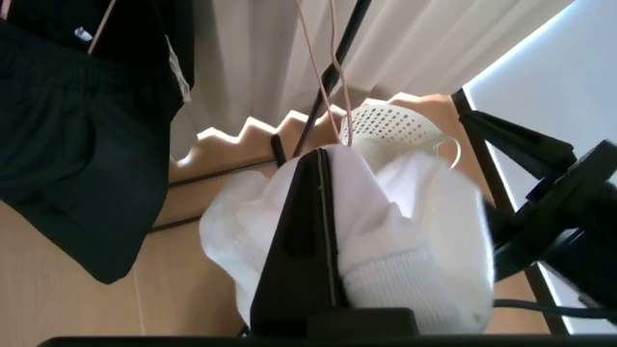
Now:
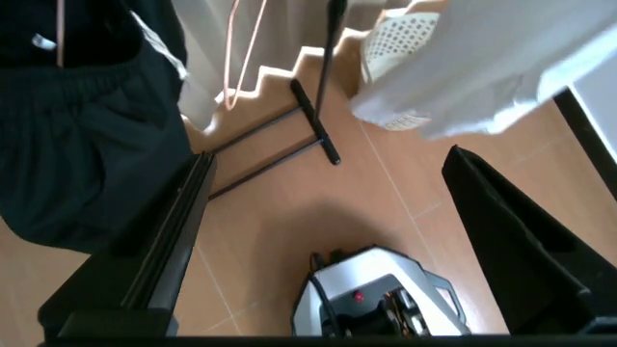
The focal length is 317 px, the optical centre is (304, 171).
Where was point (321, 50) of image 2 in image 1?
[306, 117]
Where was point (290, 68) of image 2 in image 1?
[275, 126]
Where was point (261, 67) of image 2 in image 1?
[249, 118]
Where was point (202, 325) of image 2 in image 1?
out of view
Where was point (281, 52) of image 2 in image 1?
[271, 110]
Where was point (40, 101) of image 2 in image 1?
[63, 77]
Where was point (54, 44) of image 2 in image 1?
[91, 38]
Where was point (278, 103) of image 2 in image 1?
[255, 153]
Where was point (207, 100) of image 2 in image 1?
[191, 135]
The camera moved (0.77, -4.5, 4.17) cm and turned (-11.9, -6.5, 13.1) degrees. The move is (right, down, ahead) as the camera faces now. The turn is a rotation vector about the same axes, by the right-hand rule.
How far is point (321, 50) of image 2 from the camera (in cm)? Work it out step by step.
In image 1: (306, 117)
Lens distortion: small
Without the rotation = (306, 117) rotated by (11.9, 6.5, -13.1) degrees = (322, 43)
Shift in y = 43 - 50 = -7 px, too small to triangulate
Depth ~ 133.1 cm
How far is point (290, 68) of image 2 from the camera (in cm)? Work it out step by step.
In image 1: (275, 126)
Lens distortion: small
Without the rotation = (275, 126) rotated by (11.9, 6.5, -13.1) degrees = (293, 61)
Shift in y = 61 - 68 = -7 px, too small to triangulate
Depth ~ 128.2 cm
